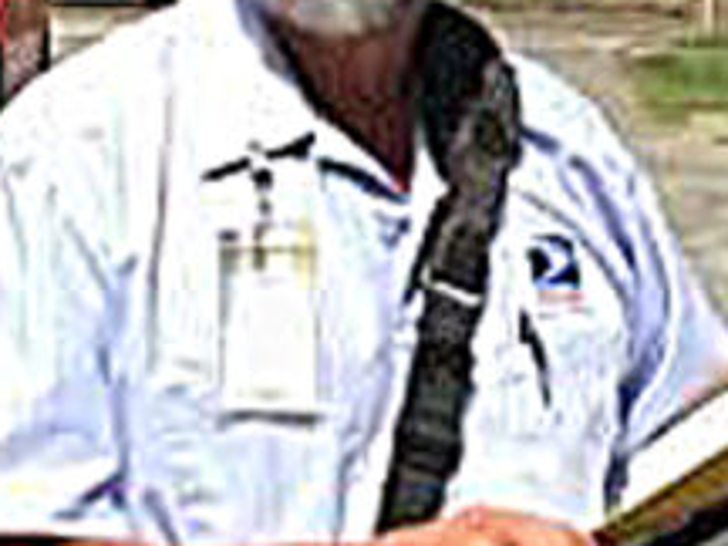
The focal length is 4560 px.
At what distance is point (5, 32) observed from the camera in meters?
27.5

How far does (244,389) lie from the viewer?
129 inches

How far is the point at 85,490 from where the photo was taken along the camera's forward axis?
3.26 m

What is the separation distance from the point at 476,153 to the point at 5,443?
44cm

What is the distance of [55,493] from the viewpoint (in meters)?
3.24

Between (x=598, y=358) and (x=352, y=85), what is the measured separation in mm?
281

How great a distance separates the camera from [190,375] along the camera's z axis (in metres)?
3.29

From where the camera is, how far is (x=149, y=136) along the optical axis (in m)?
3.33

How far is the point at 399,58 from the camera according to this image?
11.2ft

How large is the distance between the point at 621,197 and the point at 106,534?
54cm

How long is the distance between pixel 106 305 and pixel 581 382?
38 centimetres

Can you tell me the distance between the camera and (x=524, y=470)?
336cm

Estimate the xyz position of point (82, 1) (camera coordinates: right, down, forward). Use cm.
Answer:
(-331, -319, 5378)

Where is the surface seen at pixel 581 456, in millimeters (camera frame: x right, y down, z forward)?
(162, 137, 3405)

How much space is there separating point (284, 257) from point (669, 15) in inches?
2140

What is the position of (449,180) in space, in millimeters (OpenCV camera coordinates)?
(64, -69, 3408)

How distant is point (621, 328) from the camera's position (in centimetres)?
351

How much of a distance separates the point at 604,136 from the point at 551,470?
13.0 inches
